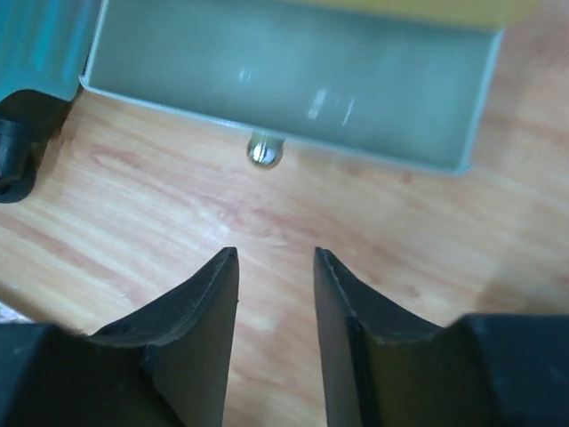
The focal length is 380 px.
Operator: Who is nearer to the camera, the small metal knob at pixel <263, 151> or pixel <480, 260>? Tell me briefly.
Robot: The small metal knob at pixel <263, 151> is in front.
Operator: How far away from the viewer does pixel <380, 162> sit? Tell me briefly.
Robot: That's 281 mm.
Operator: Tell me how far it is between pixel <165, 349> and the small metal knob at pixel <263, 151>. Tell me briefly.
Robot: Somewhere around 187 mm.
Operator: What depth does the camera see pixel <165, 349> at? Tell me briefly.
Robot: About 53 mm from the camera.
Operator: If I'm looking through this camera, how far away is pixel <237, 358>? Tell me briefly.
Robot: 307 mm from the camera.
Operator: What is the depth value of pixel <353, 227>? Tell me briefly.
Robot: Looks like 287 mm.
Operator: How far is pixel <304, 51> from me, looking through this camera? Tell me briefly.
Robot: 268 mm from the camera.
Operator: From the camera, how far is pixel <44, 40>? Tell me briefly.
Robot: 271 mm from the camera.
